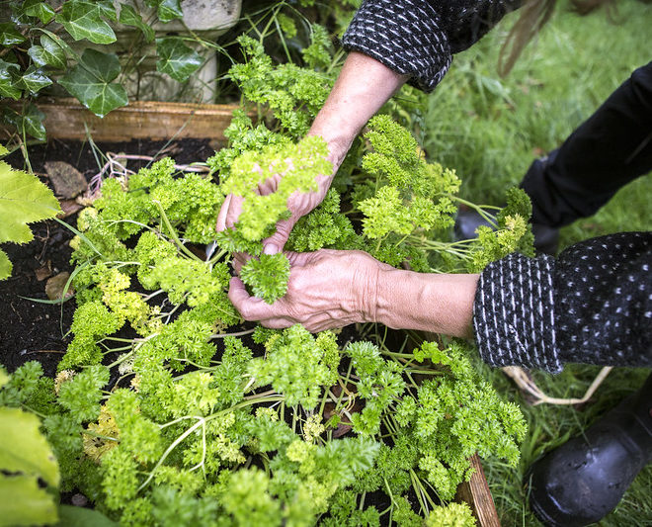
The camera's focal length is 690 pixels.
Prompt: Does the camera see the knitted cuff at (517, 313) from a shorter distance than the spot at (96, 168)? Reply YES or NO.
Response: YES

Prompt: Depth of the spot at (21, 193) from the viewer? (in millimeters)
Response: 549 millimeters

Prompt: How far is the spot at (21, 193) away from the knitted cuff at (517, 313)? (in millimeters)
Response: 402 millimeters

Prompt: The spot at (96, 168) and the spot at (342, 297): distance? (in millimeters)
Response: 319 millimeters

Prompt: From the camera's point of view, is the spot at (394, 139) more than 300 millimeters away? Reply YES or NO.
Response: YES

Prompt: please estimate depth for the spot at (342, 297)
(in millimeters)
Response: 560 millimeters

